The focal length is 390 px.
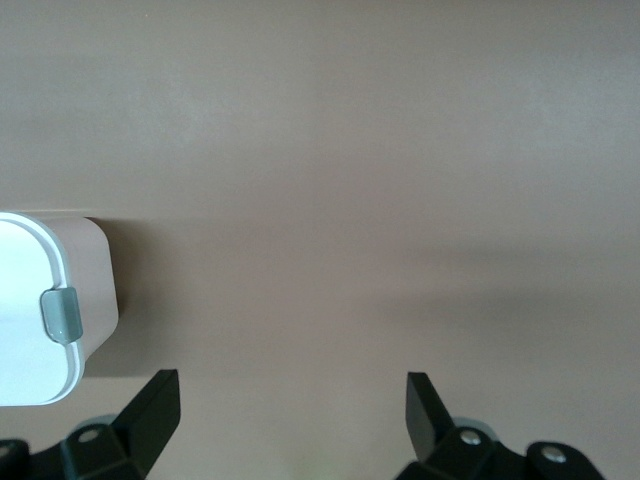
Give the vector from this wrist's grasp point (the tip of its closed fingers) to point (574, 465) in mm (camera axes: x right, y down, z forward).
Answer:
(72, -6, -71)

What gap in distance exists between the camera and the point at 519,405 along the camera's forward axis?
24.18 inches

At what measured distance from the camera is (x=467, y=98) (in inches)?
20.56

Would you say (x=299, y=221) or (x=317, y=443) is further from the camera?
(x=317, y=443)

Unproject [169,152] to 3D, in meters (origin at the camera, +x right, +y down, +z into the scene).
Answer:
(-0.218, -0.127, 0.549)

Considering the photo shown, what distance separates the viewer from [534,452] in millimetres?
96

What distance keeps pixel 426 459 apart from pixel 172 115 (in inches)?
21.74

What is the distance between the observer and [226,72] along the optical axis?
52.5 cm

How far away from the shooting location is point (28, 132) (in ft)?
1.80

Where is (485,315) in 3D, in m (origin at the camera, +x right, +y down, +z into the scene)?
(0.247, 0.112, 0.585)

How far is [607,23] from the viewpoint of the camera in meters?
0.50

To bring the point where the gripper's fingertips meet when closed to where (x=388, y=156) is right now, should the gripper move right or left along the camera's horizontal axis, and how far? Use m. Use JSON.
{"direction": "right", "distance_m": 0.103}

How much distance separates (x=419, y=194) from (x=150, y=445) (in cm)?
48.3

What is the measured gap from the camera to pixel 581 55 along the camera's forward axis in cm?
50.7

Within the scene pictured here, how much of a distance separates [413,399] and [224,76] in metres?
0.50

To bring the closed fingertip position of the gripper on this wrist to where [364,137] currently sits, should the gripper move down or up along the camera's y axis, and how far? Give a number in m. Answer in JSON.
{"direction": "up", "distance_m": 0.204}

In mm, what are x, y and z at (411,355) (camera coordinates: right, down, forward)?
(139, 178, 602)

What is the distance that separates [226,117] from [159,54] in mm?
122

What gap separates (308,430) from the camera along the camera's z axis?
0.64 metres

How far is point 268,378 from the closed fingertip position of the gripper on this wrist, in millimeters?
488

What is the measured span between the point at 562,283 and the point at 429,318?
202 millimetres

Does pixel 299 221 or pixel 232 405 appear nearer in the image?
pixel 299 221

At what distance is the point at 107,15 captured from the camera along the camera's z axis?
0.52 m

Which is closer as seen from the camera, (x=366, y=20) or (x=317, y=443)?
(x=366, y=20)

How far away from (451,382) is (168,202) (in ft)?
1.69
